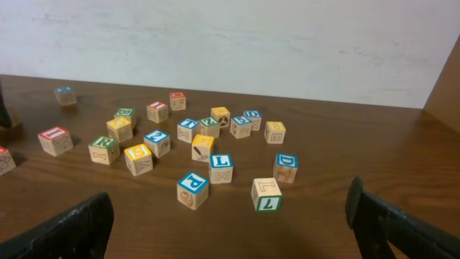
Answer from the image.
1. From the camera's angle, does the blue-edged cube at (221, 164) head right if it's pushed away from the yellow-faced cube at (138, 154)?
yes
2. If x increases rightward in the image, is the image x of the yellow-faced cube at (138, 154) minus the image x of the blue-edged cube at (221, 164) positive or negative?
negative
